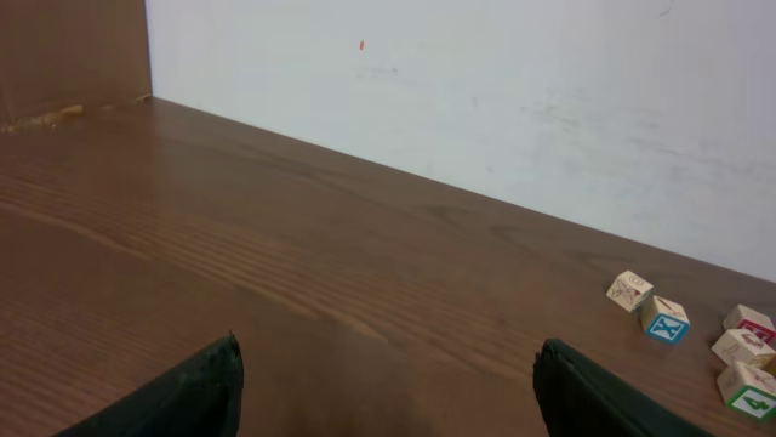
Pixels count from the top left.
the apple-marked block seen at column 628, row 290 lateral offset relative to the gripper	right: 26 centimeters
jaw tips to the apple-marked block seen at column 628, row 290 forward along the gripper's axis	28 centimeters
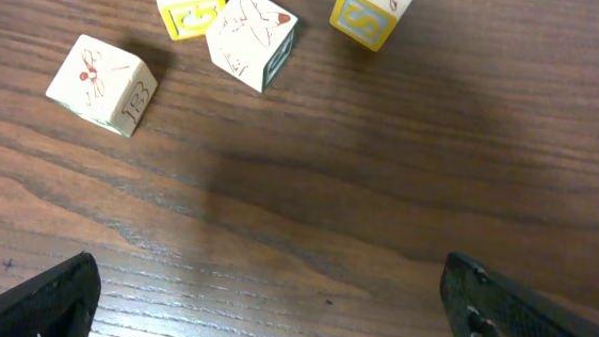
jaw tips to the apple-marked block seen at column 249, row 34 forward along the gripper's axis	9 centimeters
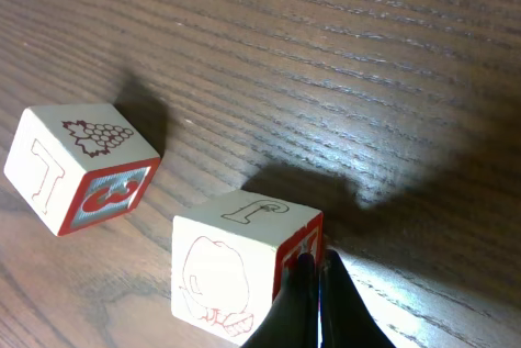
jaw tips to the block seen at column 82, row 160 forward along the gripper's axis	2 centimeters
